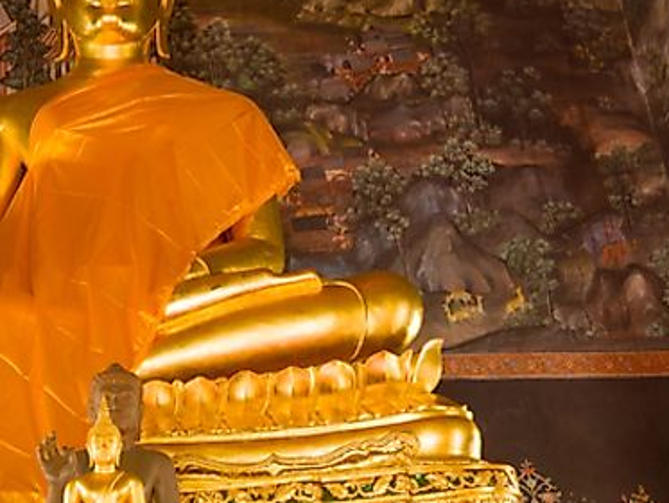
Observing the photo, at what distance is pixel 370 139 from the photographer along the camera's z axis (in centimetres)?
629

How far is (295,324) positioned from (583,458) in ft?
7.49

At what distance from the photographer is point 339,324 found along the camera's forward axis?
12.4ft

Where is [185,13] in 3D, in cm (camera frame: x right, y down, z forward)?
(-80, -128, 655)

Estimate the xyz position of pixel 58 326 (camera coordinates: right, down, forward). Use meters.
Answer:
(-0.77, 0.21, 3.40)

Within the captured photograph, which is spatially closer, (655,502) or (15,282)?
(15,282)

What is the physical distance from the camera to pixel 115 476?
109 inches

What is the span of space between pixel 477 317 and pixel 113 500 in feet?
11.0

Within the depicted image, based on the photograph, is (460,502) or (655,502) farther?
(655,502)

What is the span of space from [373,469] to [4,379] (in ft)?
3.34

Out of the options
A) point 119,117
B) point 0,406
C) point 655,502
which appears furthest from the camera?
point 655,502

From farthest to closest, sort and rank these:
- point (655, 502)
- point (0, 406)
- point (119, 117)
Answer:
point (655, 502)
point (119, 117)
point (0, 406)

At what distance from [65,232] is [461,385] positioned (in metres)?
2.43

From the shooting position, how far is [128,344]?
136 inches

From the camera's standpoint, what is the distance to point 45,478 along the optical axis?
2.92 meters

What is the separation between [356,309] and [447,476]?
26.1 inches

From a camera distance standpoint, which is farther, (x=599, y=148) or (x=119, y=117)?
(x=599, y=148)

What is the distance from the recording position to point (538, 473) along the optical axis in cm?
553

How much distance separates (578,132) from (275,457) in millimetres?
3543

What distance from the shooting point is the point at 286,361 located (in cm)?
380

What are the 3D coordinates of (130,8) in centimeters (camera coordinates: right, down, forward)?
(-86, -102, 506)

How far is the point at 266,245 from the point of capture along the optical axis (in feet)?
15.1

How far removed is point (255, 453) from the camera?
348cm
